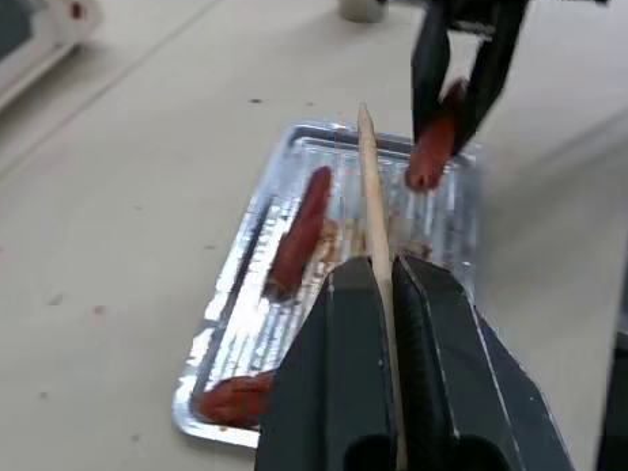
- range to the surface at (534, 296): 11.7 in.
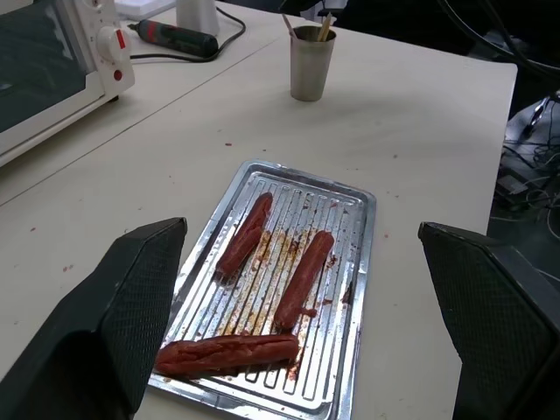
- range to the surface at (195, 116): 17.5 in.
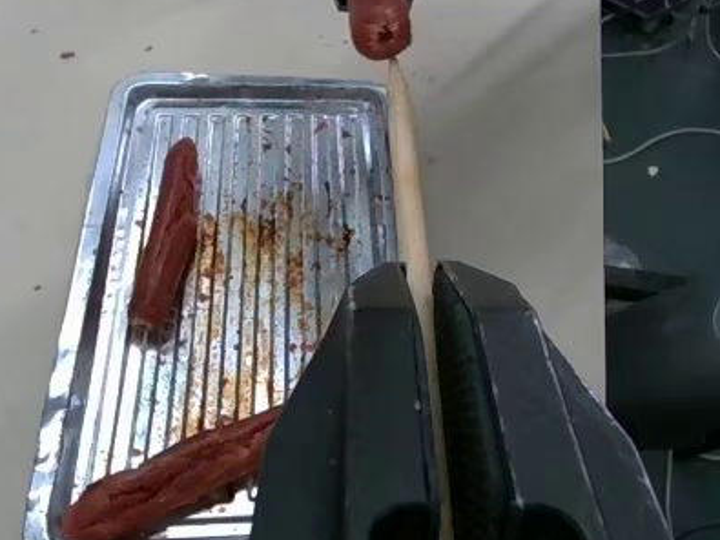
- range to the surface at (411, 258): 4.1 in.
